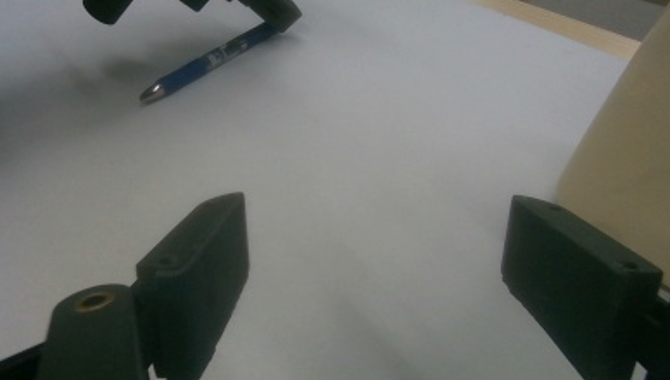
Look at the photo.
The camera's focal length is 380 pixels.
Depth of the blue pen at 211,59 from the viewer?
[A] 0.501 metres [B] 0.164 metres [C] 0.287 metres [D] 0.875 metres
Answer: C
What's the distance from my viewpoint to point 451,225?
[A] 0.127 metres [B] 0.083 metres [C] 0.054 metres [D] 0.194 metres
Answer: D
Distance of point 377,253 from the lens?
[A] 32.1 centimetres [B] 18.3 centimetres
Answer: B
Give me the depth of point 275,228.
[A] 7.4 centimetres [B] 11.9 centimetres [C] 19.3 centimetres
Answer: C
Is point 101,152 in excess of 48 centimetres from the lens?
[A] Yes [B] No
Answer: B
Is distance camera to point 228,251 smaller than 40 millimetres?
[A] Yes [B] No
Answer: B
